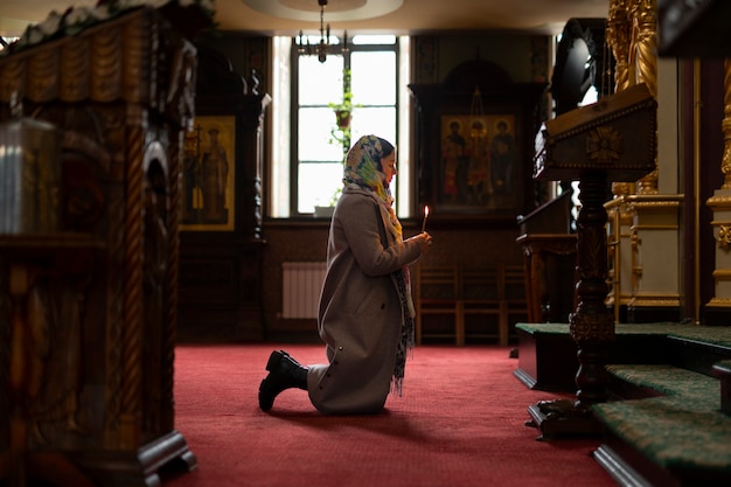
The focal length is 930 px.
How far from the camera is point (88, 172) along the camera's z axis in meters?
2.37

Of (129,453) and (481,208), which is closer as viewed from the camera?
(129,453)

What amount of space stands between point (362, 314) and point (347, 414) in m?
0.44

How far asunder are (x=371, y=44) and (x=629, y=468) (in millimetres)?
8708

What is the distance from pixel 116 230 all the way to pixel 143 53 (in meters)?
0.45

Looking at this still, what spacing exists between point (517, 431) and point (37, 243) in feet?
6.90

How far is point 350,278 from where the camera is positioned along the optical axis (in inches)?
165

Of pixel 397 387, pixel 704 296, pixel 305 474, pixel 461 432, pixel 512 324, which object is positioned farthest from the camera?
pixel 512 324

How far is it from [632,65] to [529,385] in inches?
100

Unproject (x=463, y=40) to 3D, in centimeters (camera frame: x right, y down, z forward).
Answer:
(109, -226, 1034)

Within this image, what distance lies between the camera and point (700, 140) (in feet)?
18.6

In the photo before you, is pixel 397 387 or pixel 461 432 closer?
pixel 461 432

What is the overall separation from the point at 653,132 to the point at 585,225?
41 centimetres

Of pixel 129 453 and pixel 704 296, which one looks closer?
pixel 129 453

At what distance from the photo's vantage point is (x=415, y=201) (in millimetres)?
10273

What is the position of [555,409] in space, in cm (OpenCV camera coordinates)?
(70, 61, 341)

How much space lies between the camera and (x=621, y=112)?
10.8 ft

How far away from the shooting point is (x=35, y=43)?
2414mm

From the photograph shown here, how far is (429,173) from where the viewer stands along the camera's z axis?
33.2 feet

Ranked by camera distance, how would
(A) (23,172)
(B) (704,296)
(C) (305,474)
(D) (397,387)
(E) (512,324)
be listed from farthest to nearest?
(E) (512,324), (B) (704,296), (D) (397,387), (C) (305,474), (A) (23,172)

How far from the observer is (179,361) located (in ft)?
23.9

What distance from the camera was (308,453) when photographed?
3037 millimetres

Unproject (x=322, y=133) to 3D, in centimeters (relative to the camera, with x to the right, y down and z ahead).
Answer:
(-49, -126, 1066)
